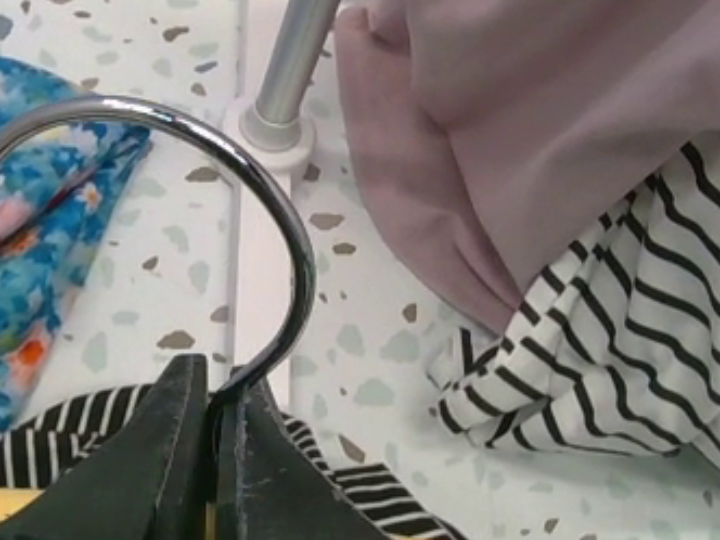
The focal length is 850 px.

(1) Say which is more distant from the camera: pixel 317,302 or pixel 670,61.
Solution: Pixel 317,302.
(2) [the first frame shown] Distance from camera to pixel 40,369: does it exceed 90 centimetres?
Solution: No.
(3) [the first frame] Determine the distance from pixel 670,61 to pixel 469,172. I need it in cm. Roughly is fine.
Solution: About 20 centimetres.
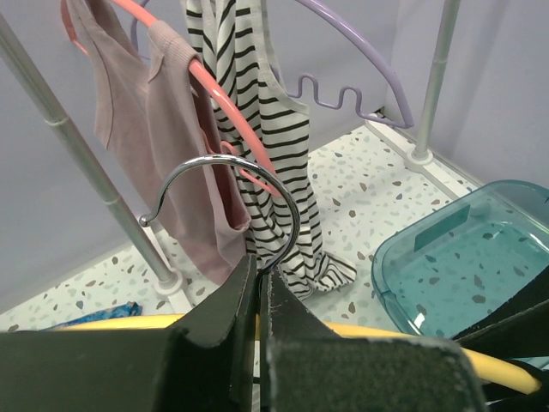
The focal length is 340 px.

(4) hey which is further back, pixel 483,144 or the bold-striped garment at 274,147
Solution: Pixel 483,144.
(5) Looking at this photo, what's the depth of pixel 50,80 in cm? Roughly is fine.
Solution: About 48 centimetres.
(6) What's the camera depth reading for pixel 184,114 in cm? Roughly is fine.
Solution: About 32 centimetres.
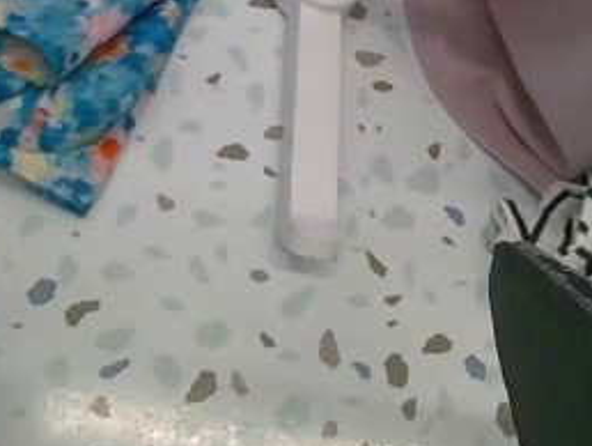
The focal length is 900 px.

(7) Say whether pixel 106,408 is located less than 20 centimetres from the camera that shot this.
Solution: No.
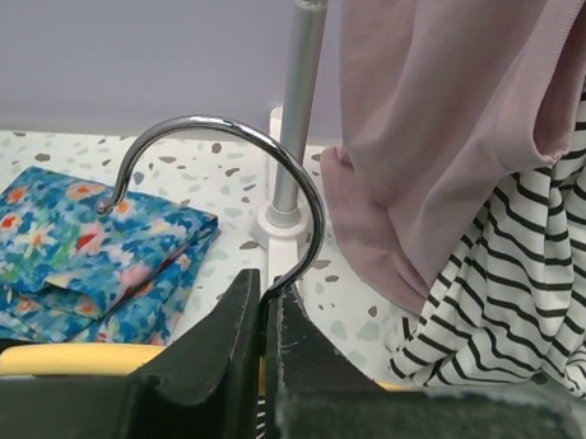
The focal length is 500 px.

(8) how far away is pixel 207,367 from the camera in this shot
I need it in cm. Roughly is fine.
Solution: About 8 centimetres.
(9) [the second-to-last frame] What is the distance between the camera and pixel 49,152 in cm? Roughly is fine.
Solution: About 47 centimetres.
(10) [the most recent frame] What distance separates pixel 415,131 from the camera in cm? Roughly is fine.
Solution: About 37 centimetres.
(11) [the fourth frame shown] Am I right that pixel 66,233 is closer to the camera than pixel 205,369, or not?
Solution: No.
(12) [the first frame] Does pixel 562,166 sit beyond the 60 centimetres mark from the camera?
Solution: No.
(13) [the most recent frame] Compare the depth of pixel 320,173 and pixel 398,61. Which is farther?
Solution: Pixel 320,173.
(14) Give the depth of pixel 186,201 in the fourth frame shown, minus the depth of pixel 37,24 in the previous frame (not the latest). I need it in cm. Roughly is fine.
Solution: 12 centimetres.
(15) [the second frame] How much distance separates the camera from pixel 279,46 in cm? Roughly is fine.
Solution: About 64 centimetres.
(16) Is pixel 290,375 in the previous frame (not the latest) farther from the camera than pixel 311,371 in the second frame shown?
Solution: Yes.
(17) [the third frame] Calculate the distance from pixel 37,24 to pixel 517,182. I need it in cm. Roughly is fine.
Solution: About 31 centimetres.
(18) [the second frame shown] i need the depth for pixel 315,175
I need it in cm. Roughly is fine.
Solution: About 78 centimetres.
